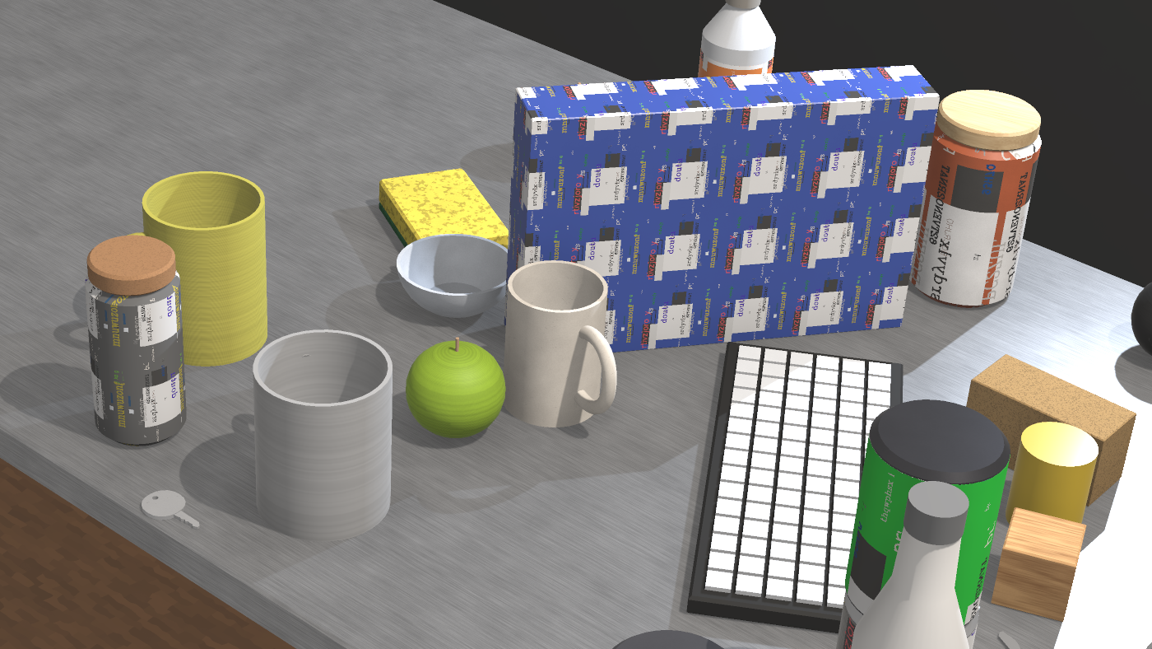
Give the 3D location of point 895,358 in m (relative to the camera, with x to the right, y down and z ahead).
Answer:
(0.239, 0.026, 1.580)

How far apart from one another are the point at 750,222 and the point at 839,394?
140mm

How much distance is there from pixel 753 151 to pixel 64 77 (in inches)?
27.96

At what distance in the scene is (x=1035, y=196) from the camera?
190.9cm

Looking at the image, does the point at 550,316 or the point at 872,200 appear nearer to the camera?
the point at 550,316

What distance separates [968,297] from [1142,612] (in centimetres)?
36.0

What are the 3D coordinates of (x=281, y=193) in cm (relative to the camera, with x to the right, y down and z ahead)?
(-24.2, -10.8, 173.7)

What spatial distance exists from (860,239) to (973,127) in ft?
0.392

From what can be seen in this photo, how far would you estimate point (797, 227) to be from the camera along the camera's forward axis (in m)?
1.544

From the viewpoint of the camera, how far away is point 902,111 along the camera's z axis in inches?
59.53

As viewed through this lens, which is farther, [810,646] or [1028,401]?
[1028,401]

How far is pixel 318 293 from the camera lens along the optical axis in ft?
5.278

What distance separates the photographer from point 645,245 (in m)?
1.519

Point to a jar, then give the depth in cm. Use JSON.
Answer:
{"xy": [136, 340], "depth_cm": 137.8}

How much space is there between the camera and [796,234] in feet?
5.074

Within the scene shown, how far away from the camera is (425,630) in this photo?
1288 millimetres

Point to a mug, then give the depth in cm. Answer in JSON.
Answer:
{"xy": [322, 445], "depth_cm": 131.5}

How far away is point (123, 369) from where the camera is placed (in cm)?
139.0

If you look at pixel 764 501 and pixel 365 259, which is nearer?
pixel 764 501
